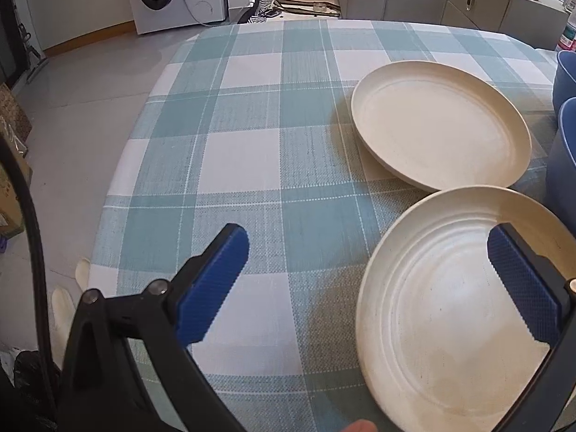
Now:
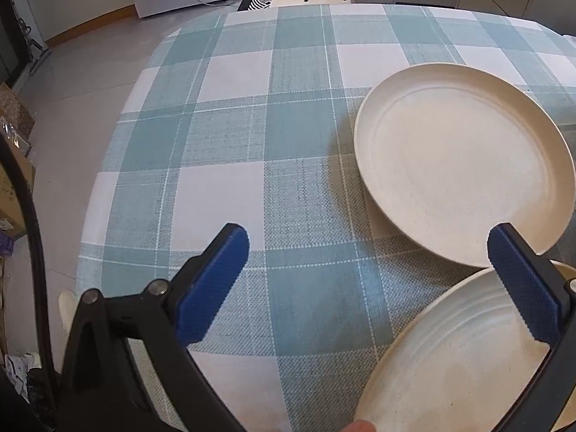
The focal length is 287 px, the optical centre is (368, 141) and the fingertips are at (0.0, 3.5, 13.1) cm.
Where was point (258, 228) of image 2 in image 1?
[275, 173]
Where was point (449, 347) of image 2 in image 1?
[432, 260]
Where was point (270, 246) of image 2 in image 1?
[285, 186]
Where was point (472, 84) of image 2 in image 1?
[444, 78]
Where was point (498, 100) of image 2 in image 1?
[466, 90]
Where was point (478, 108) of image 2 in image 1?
[449, 95]
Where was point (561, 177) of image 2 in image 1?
[520, 145]
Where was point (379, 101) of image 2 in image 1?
[368, 86]
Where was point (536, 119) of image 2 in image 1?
[499, 104]
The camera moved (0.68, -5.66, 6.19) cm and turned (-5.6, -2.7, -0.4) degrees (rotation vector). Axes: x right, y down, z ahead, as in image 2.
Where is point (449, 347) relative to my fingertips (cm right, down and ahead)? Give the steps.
In image 1: (432, 260)
Lens distortion: too large to triangulate
Depth by eye ≈ 13.8 cm
Right of the camera ≈ 4.9 cm
Down from the camera ≈ 12.7 cm
Offset = (right, down, depth) - fingertips = (4.9, 12.7, 13.8) - (0.0, 3.5, 13.1) = (4.9, 9.2, 0.7) cm
Between the fingers? no
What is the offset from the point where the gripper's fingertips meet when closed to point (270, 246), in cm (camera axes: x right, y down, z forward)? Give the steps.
In image 1: (285, 186)
Lens distortion: too large to triangulate
Depth by eye ≈ 17.6 cm
Right of the camera ≈ -6.6 cm
Down from the camera ≈ 7.0 cm
Offset = (right, down, depth) - fingertips = (-6.6, 7.0, 17.6) - (0.0, 3.5, 13.1) = (-6.6, 3.5, 4.5) cm
Between the fingers? no
